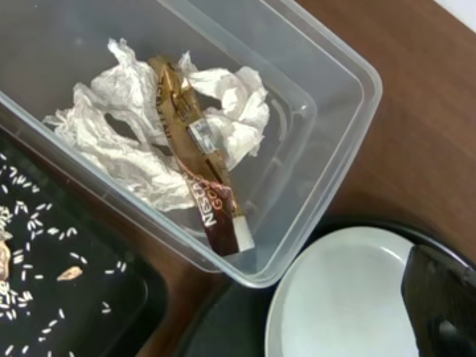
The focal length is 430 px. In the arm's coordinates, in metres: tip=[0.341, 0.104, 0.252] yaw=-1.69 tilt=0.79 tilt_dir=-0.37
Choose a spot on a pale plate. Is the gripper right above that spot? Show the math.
Pale plate: pixel (337, 312)
Where the gripper would land: (116, 258)
Offset right in the image: about 0.190 m
Offset up in the image: about -0.045 m
Image right, in the arm's axes = (cos(yaw), sin(yaw)) = (cos(-1.69), sin(-1.69)) = (-0.119, -0.993)
Image up, in the arm's axes = (-sin(yaw), cos(yaw)) = (0.993, -0.119)
Move = offset right * image right + offset up * image up = 0.190 * (-0.119, -0.993) + (-0.045) * (0.993, -0.119) = (-0.067, -0.183) m
Target = tip + move = (0.341, 0.104) + (-0.067, -0.183) = (0.274, -0.079) m
Distance to move = sqrt((-0.067)^2 + (-0.183)^2) = 0.195 m
Lined up (within 0.02 m)? 0.195 >= 0.02, so no
